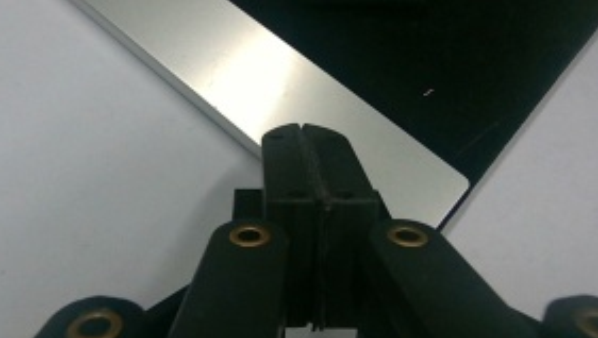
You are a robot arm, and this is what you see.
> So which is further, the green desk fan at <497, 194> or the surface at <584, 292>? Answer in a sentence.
I don't see a green desk fan.
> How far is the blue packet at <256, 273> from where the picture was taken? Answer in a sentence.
This photo doesn't show any blue packet.
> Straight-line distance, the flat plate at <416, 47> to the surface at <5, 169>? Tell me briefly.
Around 115mm.
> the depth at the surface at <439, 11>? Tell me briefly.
147mm.
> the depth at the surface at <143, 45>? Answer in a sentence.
It's 127mm away.
